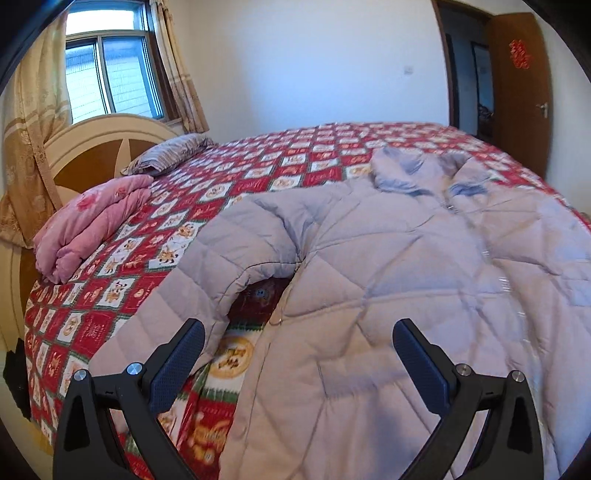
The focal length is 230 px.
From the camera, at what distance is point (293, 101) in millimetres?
1793

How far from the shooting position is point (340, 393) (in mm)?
130

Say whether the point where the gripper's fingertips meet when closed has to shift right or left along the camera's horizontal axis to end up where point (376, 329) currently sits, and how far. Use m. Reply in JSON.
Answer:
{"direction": "right", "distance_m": 0.058}

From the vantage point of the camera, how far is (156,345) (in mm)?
207

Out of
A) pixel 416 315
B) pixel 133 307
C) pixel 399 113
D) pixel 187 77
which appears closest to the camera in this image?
pixel 416 315

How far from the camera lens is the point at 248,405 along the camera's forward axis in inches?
5.45

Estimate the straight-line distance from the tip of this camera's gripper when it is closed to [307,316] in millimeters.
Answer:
56

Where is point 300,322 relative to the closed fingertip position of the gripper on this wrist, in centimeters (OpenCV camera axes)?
(0.2, 2.1, 5.1)

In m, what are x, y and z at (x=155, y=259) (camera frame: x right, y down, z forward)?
(-0.263, 0.008, 0.362)

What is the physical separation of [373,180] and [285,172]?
293 mm

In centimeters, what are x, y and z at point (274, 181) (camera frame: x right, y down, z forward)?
(-5.8, -18.3, 55.2)

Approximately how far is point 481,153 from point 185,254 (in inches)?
36.34

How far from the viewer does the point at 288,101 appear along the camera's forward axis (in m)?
1.80

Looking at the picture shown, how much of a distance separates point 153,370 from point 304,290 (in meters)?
0.16

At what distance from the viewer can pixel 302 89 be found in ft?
5.62

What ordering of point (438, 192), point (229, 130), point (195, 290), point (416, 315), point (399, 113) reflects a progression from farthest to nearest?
point (229, 130) > point (399, 113) > point (438, 192) > point (195, 290) > point (416, 315)

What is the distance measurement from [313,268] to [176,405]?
0.20 metres

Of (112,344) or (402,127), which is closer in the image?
(112,344)

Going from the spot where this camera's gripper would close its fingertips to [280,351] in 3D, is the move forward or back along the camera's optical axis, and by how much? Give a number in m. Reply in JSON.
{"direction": "forward", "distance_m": 0.036}

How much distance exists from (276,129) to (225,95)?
2.125 feet

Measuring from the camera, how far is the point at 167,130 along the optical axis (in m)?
1.31

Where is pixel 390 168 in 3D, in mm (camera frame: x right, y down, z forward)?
(166, -153, 364)

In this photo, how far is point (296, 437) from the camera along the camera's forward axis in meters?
0.11

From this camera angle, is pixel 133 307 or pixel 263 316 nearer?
pixel 263 316

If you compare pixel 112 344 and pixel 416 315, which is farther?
pixel 112 344

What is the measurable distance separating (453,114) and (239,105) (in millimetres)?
2187

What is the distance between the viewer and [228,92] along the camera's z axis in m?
1.73
